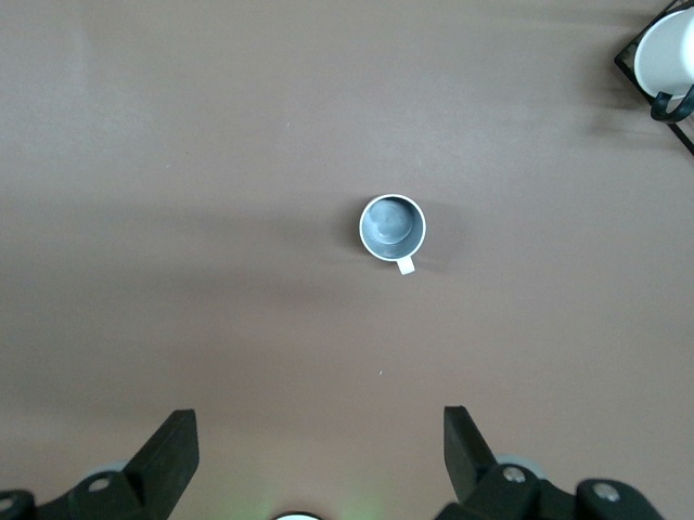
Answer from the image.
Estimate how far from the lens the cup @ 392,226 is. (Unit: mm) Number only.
608

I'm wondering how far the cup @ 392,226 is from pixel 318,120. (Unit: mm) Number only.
182

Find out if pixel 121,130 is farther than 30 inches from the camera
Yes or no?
No.

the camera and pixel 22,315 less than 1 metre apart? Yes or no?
Yes.

